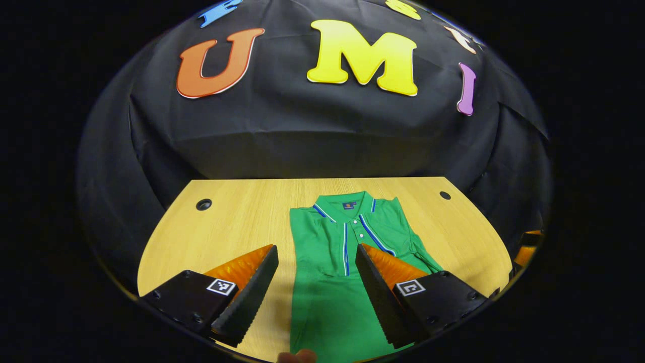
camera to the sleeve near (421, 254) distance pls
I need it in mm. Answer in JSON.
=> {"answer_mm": 259}
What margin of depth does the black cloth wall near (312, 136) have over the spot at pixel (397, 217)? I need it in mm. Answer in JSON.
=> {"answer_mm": 68}
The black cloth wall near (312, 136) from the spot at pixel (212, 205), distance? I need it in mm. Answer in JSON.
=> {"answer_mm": 361}
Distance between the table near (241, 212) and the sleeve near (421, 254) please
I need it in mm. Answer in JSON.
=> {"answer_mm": 434}
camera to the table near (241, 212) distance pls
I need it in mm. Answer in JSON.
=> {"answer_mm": 368}
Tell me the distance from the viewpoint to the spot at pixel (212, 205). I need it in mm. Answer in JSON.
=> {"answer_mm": 376}
